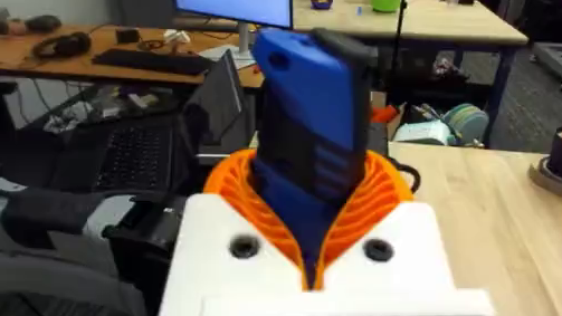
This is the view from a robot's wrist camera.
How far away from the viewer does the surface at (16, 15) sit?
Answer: It's about 212.3 cm away.
